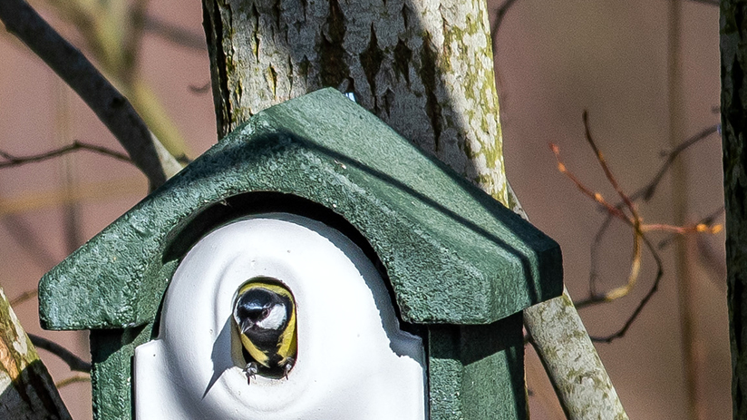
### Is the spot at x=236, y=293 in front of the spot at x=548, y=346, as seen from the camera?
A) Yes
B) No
A

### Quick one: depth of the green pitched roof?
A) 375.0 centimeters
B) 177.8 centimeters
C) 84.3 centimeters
C

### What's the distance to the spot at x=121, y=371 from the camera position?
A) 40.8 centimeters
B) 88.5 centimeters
B

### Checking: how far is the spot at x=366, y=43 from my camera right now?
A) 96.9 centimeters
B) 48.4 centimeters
A

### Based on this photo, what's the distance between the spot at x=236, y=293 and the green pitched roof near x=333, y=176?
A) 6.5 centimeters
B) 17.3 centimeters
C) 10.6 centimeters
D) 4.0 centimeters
A

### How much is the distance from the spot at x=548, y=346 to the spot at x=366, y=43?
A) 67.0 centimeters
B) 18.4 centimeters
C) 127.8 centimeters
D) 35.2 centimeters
B

